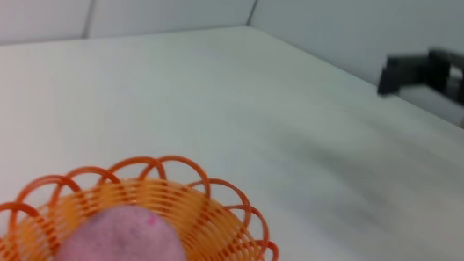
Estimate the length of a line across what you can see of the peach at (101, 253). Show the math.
Physical span ≈ 5.8 cm
Edge pixels: (57, 253), (184, 253)
Span in pixels = 184 - 57 = 127 px
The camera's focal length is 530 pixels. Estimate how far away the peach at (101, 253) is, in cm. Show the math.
Depth = focal length * physical span / span in pixels = 530 * 5.8 / 127 = 24.2 cm
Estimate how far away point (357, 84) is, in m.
0.824
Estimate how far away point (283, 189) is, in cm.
45.0
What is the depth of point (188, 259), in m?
0.315
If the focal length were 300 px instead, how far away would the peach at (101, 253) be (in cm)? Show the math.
Depth = focal length * physical span / span in pixels = 300 * 5.8 / 127 = 13.7 cm
